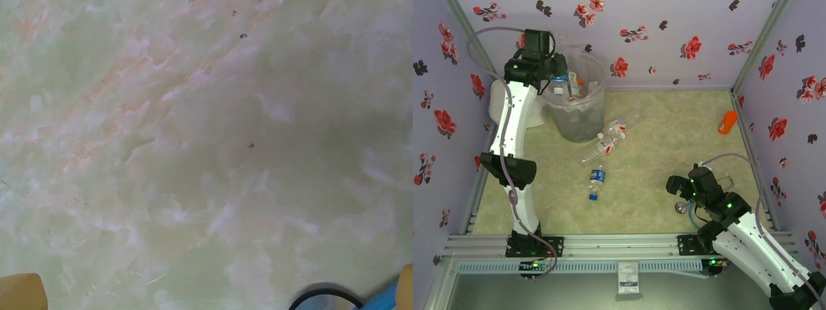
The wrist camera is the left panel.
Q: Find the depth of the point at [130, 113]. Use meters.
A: 0.250 meters
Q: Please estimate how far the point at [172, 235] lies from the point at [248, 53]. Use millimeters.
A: 124 millimeters
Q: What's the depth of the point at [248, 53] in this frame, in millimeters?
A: 220 millimeters
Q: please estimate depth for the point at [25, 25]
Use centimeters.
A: 30.5 centimeters
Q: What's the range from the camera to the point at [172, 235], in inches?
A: 8.8 inches
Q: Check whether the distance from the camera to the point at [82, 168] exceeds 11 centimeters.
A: Yes
